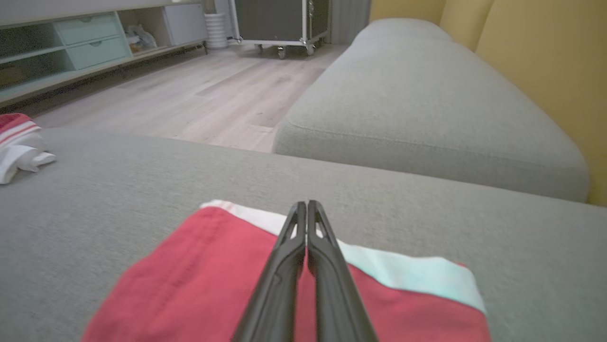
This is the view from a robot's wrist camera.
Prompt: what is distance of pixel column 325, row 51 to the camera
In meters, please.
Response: 2.535 meters

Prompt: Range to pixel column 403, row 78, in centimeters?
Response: 54.1 centimeters

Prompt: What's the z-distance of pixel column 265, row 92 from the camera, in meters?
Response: 1.558 meters

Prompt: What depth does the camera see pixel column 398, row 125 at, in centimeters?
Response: 40.6 centimeters

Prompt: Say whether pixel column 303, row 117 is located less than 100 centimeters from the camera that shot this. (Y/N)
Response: Y

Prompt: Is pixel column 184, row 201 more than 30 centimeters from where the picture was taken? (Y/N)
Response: N

